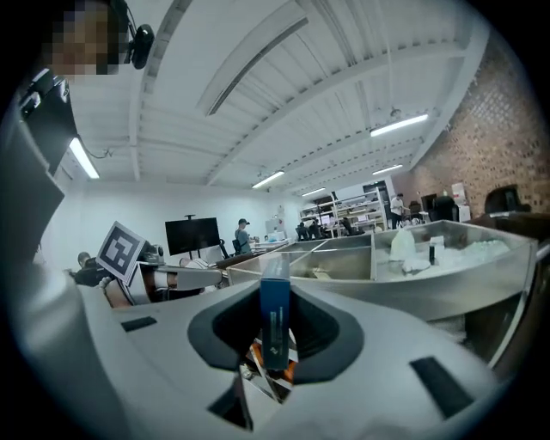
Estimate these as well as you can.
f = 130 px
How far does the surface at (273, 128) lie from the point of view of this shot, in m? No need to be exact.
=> approx. 1.76 metres
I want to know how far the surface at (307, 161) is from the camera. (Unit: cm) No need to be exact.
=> approx. 309 centimetres
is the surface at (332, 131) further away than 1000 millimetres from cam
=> yep
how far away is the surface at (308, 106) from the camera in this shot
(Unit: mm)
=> approx. 1555 millimetres
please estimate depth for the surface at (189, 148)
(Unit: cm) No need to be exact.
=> approx. 197 centimetres
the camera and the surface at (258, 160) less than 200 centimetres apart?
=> nope
